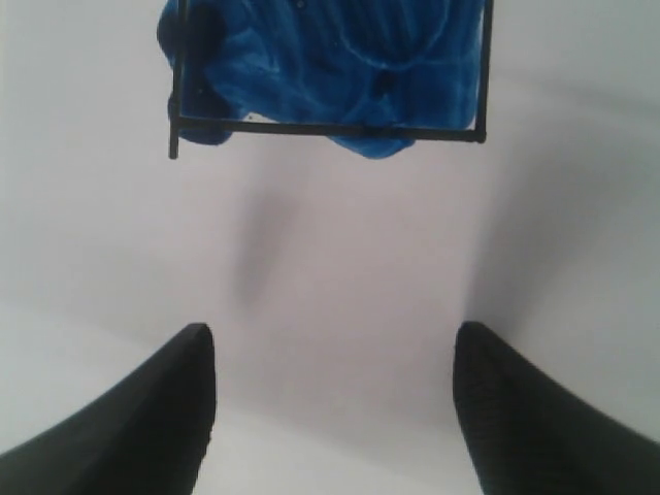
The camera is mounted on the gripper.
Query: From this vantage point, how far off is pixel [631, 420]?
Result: ~116 mm
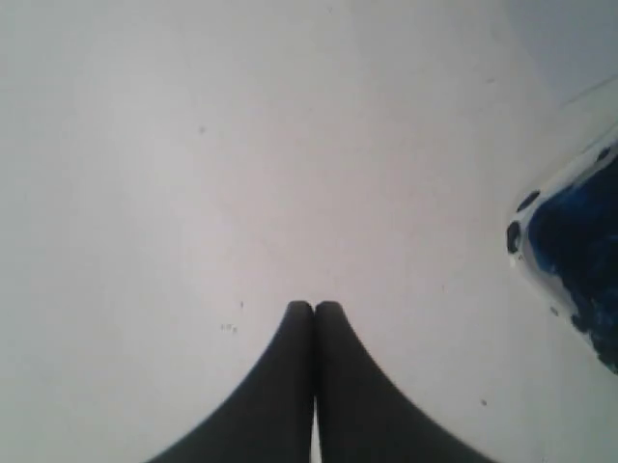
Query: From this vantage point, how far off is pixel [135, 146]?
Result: ~218 mm
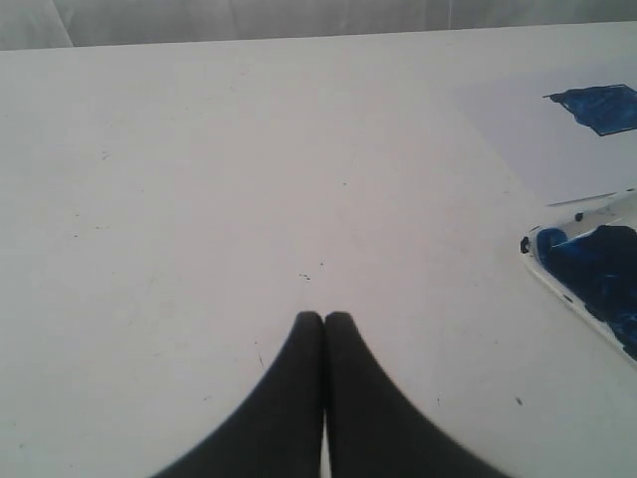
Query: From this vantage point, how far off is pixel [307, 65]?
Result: ~613 mm
